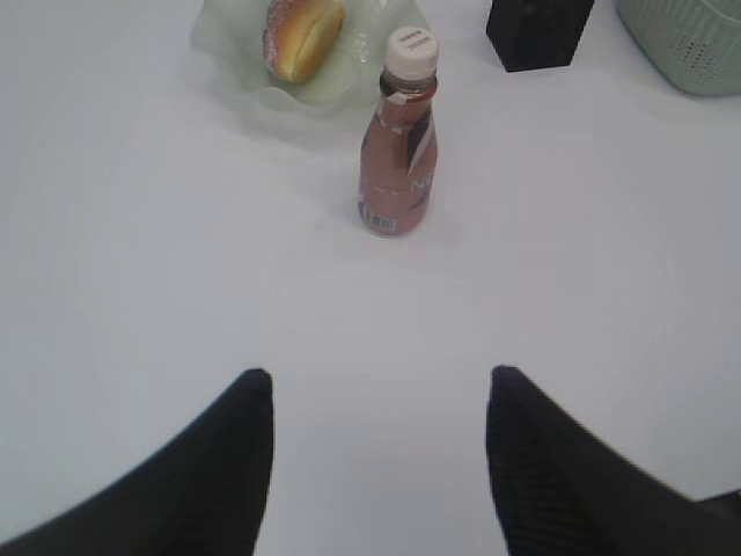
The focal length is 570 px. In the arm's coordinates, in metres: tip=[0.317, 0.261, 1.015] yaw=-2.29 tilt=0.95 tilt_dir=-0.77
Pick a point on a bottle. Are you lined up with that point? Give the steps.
Bottle: at (400, 144)
Spot straight below the gripper: (341, 554)
Offset right in the picture: about 0.027 m
Offset up in the picture: about 0.231 m
Picture right, in the arm's axes = (cos(yaw), sin(yaw)) = (cos(-2.29), sin(-2.29)) = (-0.659, -0.752)
Picture up, in the arm's axes = (-sin(yaw), cos(yaw)) = (0.752, -0.659)
Move = offset right * picture right + offset up * picture up = 0.027 * (-0.659, -0.752) + 0.231 * (0.752, -0.659) = (0.156, -0.173) m
Target = tip + move = (0.317, 0.261) + (0.156, -0.173) = (0.473, 0.088) m
Distance to move = sqrt(0.156^2 + (-0.173)^2) = 0.233 m
Lined up (within 0.02 m)? 0.233 >= 0.02, so no
